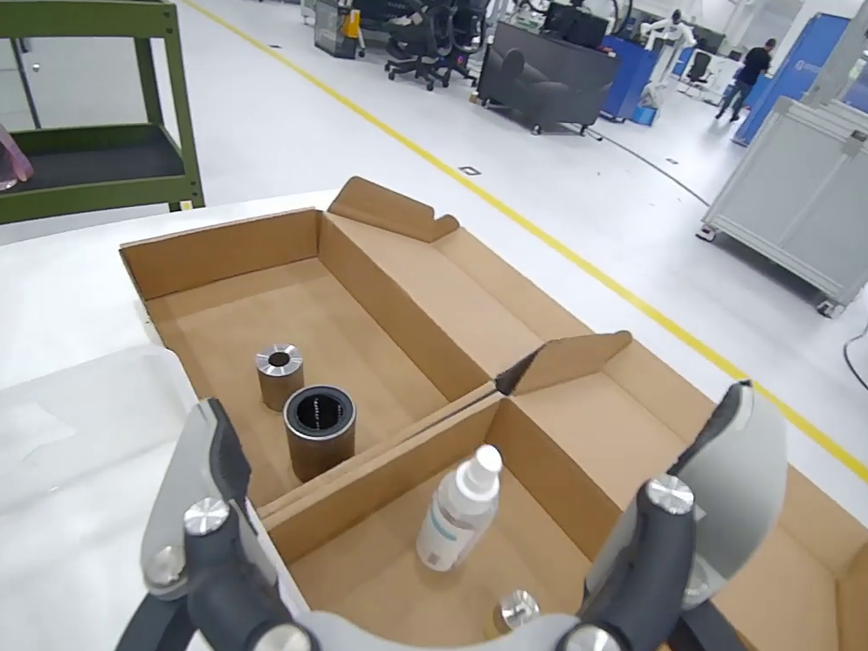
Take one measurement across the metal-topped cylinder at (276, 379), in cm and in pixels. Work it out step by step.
Actual size ≈ 3.7 cm
Endpoints: (258, 382), (303, 375)
Apparent size = √((303 − 258)² + (382 − 375)²) = 46 px
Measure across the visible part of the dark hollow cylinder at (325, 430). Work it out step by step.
Actual size ≈ 4.6 cm
Endpoints: (287, 437), (354, 426)
Apparent size = √((354 − 287)² + (437 − 426)²) = 68 px
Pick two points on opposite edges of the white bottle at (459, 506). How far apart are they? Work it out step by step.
Actual size ≈ 4.1 cm
Endpoints: (435, 491), (490, 526)
Apparent size = √((490 − 435)² + (526 − 491)²) = 65 px
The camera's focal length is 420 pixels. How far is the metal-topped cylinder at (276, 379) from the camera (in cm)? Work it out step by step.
Depth = focal length × actual size / apparent size = 420 × 3.7 / 46 = 33.8 cm
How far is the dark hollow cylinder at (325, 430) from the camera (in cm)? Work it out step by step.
Depth = focal length × actual size / apparent size = 420 × 4.6 / 68 = 28.4 cm
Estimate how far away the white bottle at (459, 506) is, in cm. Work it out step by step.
Depth = focal length × actual size / apparent size = 420 × 4.1 / 65 = 26.5 cm
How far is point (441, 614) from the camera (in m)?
0.29
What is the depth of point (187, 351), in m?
0.40
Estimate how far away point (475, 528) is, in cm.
25.7
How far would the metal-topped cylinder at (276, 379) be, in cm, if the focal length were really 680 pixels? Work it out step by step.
Depth = focal length × actual size / apparent size = 680 × 3.7 / 46 = 54.7 cm
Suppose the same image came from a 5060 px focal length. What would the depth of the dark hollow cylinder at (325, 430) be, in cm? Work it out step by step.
Depth = focal length × actual size / apparent size = 5060 × 4.6 / 68 = 342.3 cm
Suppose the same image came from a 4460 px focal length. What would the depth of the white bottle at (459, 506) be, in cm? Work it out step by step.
Depth = focal length × actual size / apparent size = 4460 × 4.1 / 65 = 281.3 cm
